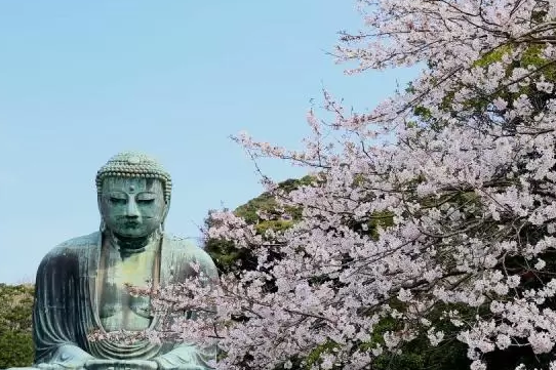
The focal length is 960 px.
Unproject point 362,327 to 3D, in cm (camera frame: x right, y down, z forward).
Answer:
(79, 133, 887)

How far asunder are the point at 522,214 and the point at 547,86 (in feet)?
4.64

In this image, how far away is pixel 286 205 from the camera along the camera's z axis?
10100mm

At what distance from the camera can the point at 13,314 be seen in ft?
137

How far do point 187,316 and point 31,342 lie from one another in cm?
2810

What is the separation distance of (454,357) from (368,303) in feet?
4.16

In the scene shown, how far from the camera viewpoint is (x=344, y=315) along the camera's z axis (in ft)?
27.7

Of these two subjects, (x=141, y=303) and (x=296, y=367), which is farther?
(x=141, y=303)

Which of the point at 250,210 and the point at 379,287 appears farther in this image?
the point at 250,210

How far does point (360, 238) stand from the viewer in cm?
903

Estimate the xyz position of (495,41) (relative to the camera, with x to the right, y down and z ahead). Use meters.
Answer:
(1.82, -1.20, 7.93)

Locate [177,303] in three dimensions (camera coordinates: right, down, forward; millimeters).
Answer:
(-1134, 1360, 11062)

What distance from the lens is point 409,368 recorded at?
9.60 metres

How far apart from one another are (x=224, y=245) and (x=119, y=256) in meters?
6.04

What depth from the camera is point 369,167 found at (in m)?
9.29

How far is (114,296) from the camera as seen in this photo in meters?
21.8

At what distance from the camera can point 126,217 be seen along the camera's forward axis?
21705mm

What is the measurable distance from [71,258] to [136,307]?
191 cm

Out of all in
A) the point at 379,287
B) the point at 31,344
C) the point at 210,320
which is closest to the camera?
the point at 379,287

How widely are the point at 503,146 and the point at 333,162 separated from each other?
77.7 inches

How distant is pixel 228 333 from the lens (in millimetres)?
10139

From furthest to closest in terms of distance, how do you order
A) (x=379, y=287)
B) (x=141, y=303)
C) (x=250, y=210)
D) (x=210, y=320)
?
(x=250, y=210)
(x=141, y=303)
(x=210, y=320)
(x=379, y=287)

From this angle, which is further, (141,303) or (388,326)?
(141,303)
